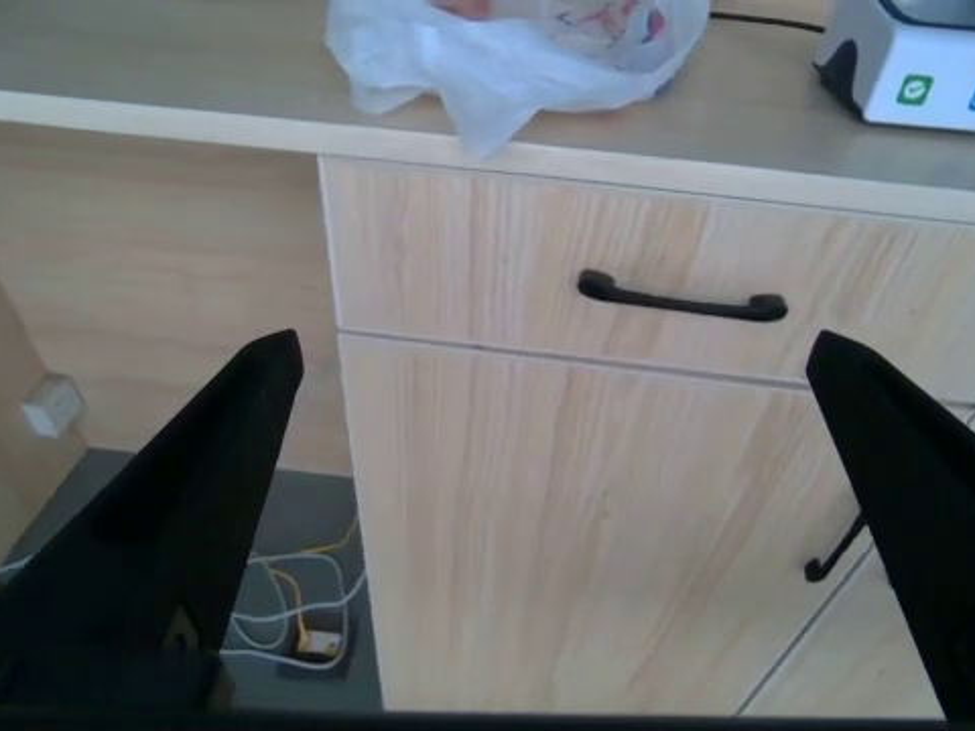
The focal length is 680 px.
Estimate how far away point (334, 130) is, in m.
0.383
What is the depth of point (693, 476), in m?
0.562
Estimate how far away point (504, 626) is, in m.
0.754
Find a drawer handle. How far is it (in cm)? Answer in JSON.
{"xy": [766, 305], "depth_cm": 43.2}
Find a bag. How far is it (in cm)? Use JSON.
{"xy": [545, 53], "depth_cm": 36.4}
